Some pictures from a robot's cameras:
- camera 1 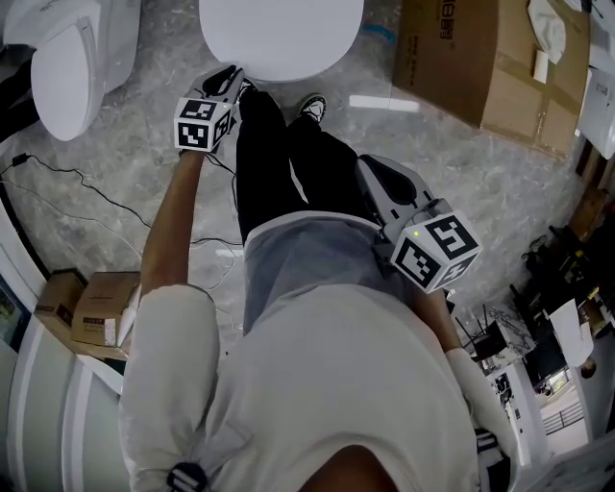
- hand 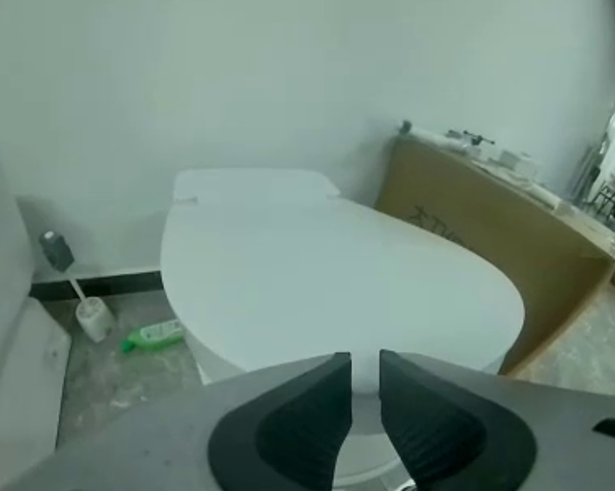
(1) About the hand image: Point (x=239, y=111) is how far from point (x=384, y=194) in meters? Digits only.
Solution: 0.618
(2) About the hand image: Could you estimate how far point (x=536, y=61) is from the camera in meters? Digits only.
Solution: 0.778
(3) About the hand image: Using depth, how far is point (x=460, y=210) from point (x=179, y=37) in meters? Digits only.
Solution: 0.890
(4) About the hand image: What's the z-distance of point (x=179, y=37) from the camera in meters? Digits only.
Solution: 0.470
